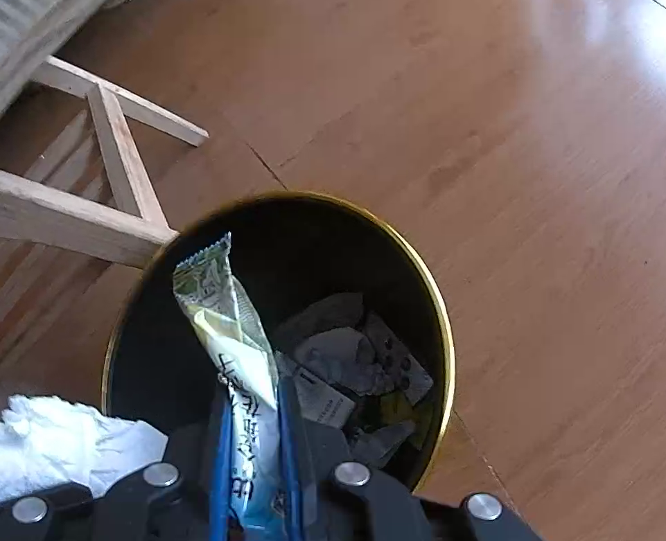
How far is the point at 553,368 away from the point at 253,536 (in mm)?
449

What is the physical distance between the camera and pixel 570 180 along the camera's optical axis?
1.652ft

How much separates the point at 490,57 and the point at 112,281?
2.553 feet

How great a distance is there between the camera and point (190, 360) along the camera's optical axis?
1.181 ft

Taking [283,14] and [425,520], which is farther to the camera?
[283,14]

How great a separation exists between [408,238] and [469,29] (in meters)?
0.429

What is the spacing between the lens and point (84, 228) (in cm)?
30.2

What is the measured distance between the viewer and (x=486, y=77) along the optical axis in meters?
0.602

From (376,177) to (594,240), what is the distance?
31.6 centimetres

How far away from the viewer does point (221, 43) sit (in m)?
0.879

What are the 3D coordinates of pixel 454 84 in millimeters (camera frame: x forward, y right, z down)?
(617, 204, -293)

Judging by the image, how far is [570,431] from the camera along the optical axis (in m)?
0.403

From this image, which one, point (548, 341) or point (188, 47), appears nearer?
point (548, 341)

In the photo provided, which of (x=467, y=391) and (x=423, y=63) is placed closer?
(x=467, y=391)

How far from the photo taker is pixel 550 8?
61.0 centimetres

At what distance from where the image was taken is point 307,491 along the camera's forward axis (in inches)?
3.02

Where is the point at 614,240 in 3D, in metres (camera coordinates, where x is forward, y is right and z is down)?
(0.458, 0.365, -0.042)

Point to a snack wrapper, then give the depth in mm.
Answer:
(233,336), 117 mm
